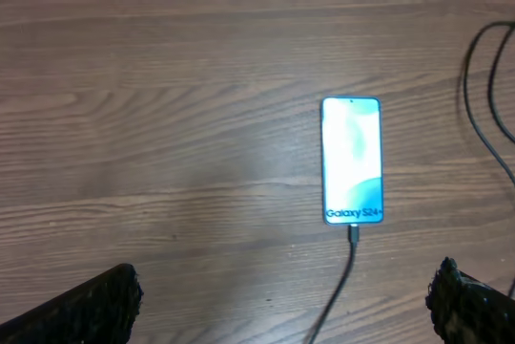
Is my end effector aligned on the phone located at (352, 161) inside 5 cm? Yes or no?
no

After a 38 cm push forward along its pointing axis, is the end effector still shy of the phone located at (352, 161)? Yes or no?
no

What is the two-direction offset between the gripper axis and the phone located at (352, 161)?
7.7 cm right, then 8.7 cm down

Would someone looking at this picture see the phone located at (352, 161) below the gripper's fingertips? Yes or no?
no

